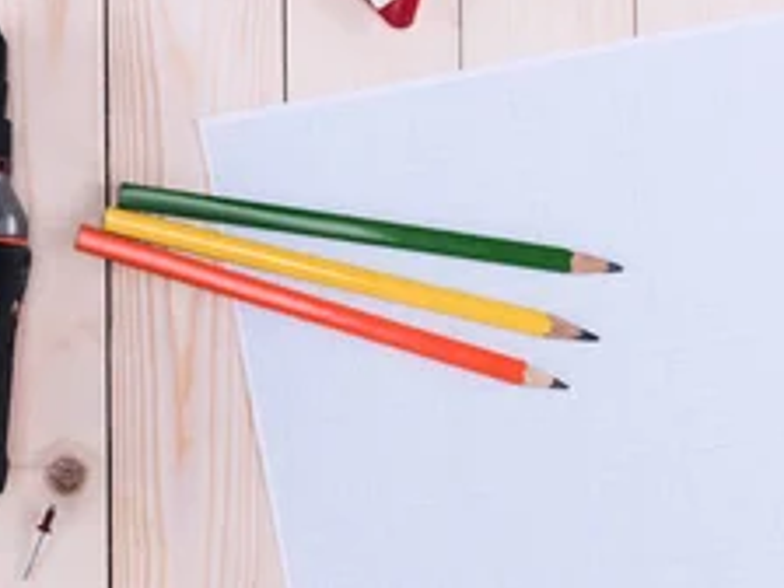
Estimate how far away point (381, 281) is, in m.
1.116
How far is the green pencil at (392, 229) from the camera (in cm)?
112.3
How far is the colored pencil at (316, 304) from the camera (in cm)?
111.4
